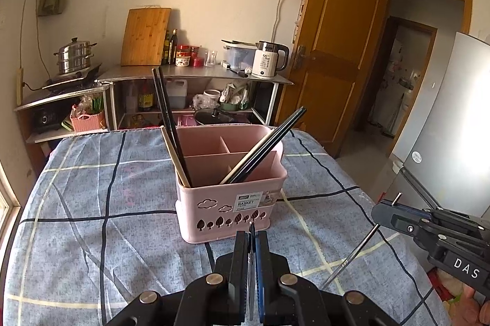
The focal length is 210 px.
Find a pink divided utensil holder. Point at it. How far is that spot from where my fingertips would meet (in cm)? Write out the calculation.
Where the fingertips would meet: pixel (252, 237), depth ≈ 13.1 cm
Pink divided utensil holder: pixel (212, 210), depth ≈ 27.5 cm
Ahead = object depth - fingertip depth = 27.5 - 13.1 = 14.4 cm
Right of the fingertips ≈ -5.3 cm
Down from the fingertips ≈ 0.3 cm
Total distance = √(ahead² + right² + down²) = √(14.4² + (-5.3)² + 0.3²) = 15.3 cm
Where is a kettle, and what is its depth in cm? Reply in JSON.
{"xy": [265, 59], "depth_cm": 111.0}
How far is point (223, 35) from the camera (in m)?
1.286
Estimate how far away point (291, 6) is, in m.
1.249
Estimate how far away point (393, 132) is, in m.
3.291
